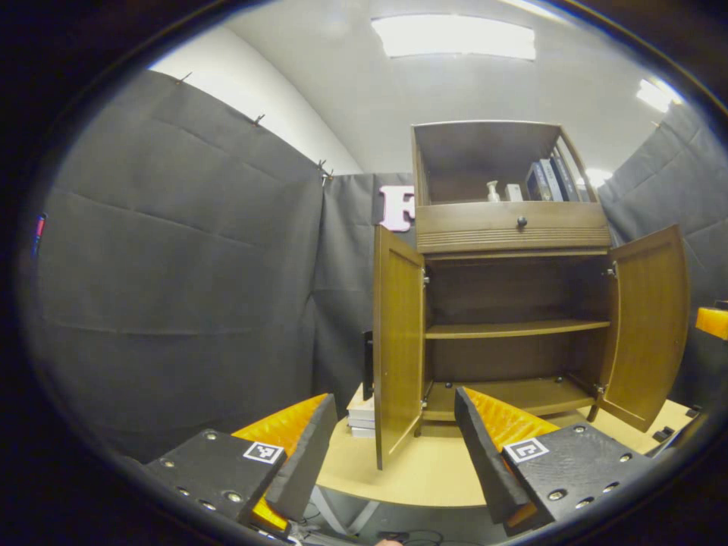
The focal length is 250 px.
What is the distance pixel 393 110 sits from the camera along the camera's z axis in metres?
1.946

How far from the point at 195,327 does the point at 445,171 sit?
1.289 metres

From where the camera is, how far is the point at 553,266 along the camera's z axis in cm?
76.1

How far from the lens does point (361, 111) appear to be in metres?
2.023

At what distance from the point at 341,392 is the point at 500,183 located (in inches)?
55.98

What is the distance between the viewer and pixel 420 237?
0.661 m

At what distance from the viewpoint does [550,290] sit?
763 mm

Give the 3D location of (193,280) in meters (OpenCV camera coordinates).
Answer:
(-0.584, 0.024, 0.680)

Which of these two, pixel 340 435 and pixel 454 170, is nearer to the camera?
pixel 340 435

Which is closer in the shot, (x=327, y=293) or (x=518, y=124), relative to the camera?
(x=518, y=124)

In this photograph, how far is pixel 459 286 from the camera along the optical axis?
35.47 inches

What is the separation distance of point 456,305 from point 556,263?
44.9 centimetres

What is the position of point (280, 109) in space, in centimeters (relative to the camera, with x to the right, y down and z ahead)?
(-72.3, -148.6, 145.4)

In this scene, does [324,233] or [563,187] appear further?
[324,233]

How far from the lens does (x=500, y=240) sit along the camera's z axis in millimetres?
571

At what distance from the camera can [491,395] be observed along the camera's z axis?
679 mm

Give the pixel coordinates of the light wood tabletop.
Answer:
(409, 470)

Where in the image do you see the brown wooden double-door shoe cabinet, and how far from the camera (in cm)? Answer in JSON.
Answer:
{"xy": [507, 303], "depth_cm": 82.6}

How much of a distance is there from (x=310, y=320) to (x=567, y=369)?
1235 millimetres
